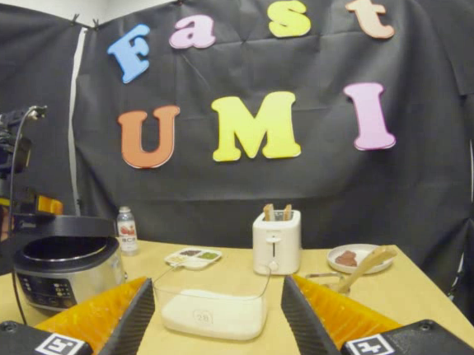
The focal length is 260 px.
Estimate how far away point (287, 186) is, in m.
1.010
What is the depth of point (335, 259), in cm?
73.2
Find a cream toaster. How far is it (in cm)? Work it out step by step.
Position in the image: (277, 242)
Edges: (252, 240), (301, 240)
Size in pixels = 301 − 252 = 49 px
Real size ≈ 13.5 cm
Distance from the camera = focal length × real size / size in pixels = 260 × 13.5 / 49 = 71.6 cm
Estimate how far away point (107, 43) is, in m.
1.251
